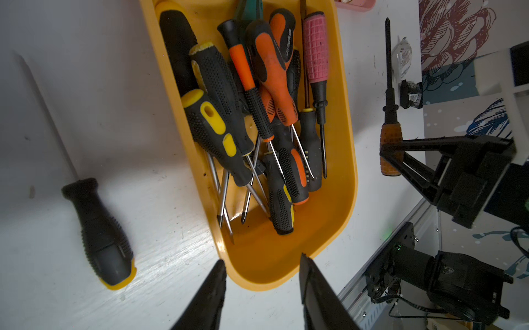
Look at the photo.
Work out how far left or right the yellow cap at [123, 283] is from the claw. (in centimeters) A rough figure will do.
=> Around 10 cm to the left.
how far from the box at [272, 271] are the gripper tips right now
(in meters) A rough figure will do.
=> 0.07 m in a straight line.
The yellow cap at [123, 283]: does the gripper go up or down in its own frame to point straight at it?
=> You'd move down.
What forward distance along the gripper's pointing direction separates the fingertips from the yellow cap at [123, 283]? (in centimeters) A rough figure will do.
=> 2 cm in the pointing direction.
